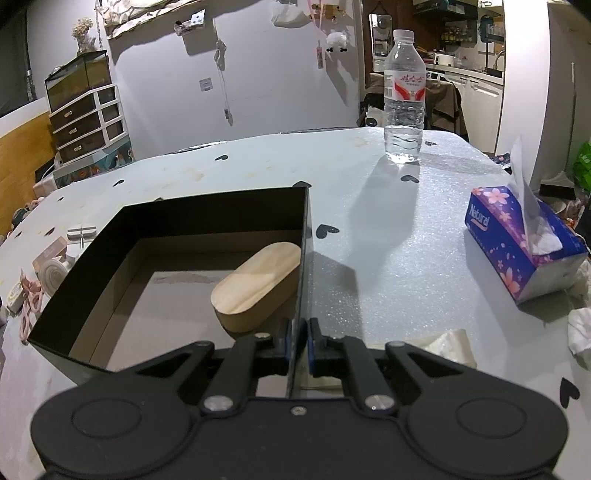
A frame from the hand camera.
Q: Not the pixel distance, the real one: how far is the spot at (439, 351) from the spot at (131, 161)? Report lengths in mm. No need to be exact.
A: 1491 mm
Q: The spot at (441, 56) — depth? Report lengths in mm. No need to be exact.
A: 1864 mm
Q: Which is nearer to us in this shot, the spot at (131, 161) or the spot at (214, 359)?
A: the spot at (214, 359)
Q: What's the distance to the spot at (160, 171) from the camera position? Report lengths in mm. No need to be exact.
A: 504 mm
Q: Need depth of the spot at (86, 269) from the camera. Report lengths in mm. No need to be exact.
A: 187 mm
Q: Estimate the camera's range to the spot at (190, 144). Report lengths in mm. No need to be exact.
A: 1159 mm
